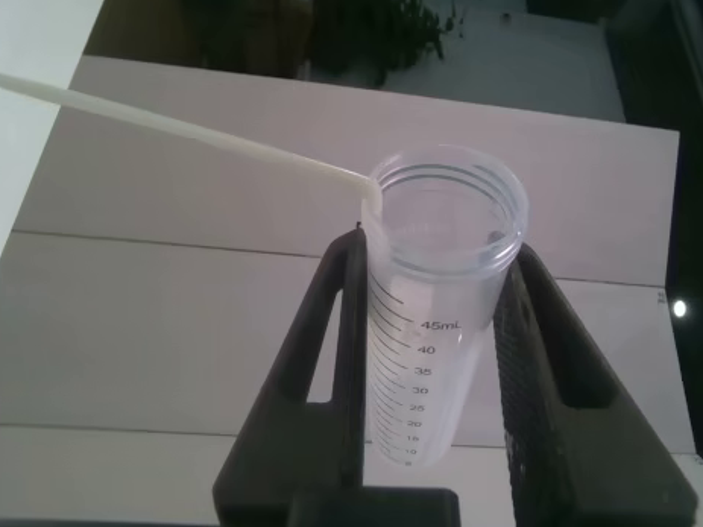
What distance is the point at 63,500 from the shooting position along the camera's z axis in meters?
0.817

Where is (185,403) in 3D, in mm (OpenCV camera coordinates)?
(-325, 277, 993)

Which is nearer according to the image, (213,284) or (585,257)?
(213,284)

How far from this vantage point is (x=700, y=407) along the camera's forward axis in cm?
282.5

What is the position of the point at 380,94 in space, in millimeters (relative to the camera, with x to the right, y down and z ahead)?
(70, -397, 1164)

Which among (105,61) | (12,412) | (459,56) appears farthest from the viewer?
(459,56)

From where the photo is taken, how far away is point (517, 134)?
120.4 centimetres

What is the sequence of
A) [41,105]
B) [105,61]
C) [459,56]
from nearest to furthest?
[41,105], [105,61], [459,56]

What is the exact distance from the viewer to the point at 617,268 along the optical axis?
121.0 centimetres

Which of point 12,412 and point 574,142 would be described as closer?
point 12,412

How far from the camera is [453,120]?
1.193m

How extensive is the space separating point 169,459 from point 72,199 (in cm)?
59.9

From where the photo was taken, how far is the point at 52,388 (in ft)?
3.217

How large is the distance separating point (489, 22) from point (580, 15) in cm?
81.4

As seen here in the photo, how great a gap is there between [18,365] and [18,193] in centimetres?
81.3

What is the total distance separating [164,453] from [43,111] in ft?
2.447

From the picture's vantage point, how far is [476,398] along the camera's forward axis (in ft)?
3.429

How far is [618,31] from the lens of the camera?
12.738 ft

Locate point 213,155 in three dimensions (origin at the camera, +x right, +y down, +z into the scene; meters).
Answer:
(-0.312, -0.245, 1.151)

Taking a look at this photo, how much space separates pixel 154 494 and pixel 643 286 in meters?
1.192

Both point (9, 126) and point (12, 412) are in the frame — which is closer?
point (9, 126)

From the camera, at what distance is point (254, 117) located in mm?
1141

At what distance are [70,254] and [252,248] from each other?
0.378 meters
